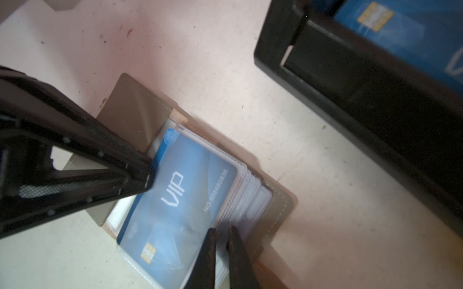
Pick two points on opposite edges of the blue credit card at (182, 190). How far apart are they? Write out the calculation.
True size ≈ 8.6 cm
Edges: (143, 269), (204, 148)
Apparent size = √((204 − 143)² + (269 − 148)²) = 136 px
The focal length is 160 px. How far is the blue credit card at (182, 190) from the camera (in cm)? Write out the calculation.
Depth = focal length × true size ÷ apparent size = 160 × 8.6 ÷ 136 = 10.1 cm
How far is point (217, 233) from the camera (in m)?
0.10
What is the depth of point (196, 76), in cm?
12.1
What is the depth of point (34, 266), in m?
0.16
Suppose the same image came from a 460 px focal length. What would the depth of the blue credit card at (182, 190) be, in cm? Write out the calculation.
Depth = focal length × true size ÷ apparent size = 460 × 8.6 ÷ 136 = 29.1 cm
